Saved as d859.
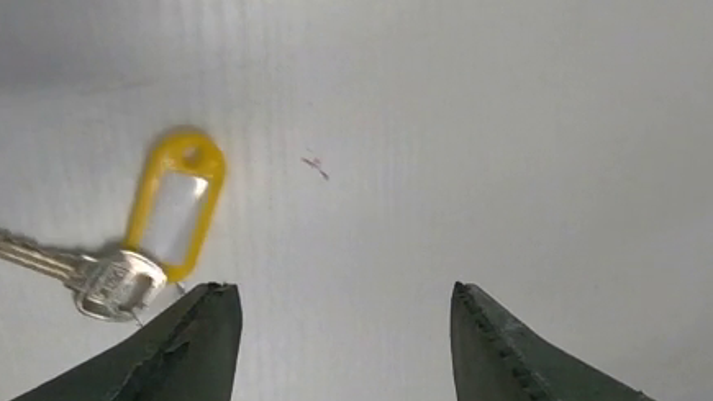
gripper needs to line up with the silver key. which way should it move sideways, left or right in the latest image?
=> Left.
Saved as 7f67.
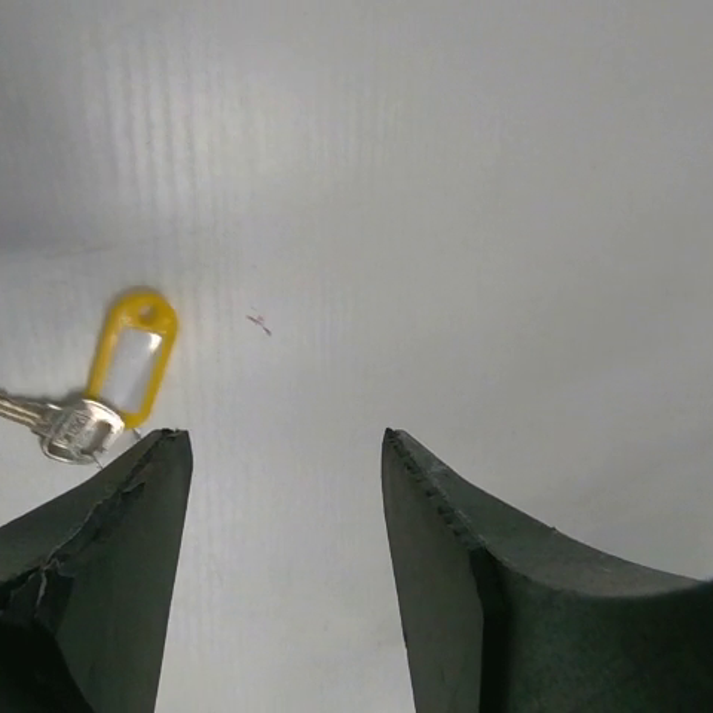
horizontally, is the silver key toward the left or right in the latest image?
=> Left.
